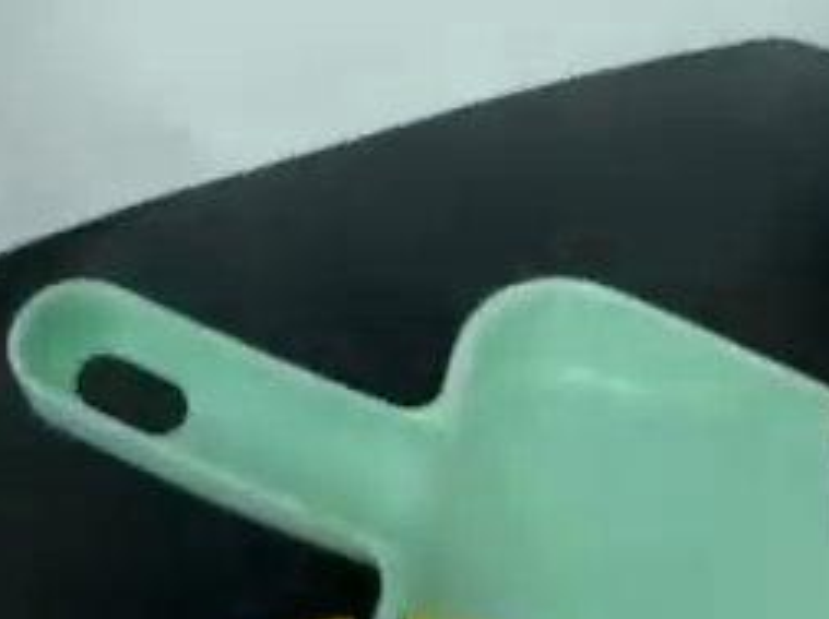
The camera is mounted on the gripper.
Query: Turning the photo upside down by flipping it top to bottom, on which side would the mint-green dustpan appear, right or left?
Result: right
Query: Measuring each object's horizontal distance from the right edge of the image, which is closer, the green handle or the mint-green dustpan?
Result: the mint-green dustpan
